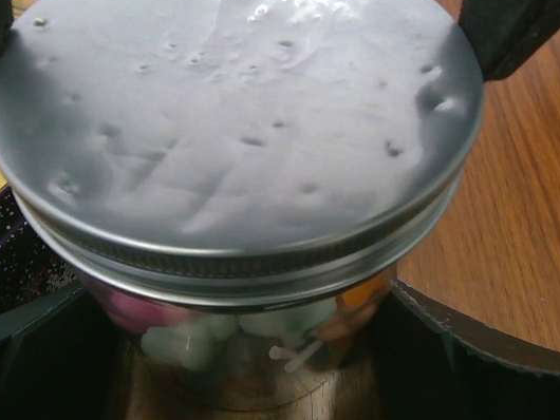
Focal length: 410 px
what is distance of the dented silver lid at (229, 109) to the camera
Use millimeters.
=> Depth: 62 mm.
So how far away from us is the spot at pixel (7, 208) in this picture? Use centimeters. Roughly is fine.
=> The spot at pixel (7, 208) sits about 11 cm away.
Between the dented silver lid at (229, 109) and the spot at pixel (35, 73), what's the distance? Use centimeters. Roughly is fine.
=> That's roughly 3 cm.
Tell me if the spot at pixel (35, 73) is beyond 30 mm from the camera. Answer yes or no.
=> Yes
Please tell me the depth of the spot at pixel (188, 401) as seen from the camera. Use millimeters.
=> The camera is 128 mm from the spot at pixel (188, 401).
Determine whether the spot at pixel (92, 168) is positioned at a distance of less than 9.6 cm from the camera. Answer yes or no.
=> Yes
